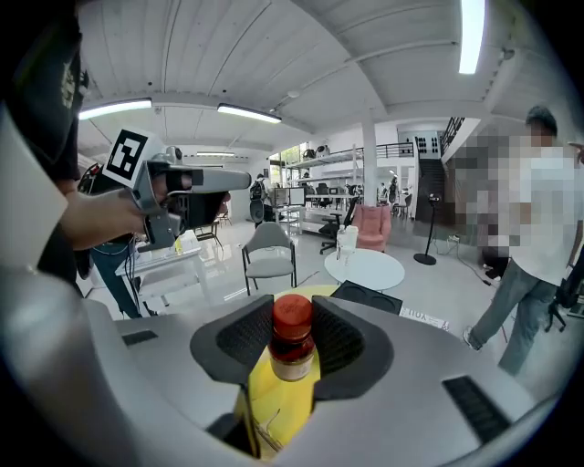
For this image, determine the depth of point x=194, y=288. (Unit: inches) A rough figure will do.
65 inches
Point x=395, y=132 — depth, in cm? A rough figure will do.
537 centimetres
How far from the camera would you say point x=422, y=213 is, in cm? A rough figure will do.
319 centimetres
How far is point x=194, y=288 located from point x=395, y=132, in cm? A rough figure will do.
974 centimetres
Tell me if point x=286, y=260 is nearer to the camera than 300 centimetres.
yes
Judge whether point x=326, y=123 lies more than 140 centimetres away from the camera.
yes
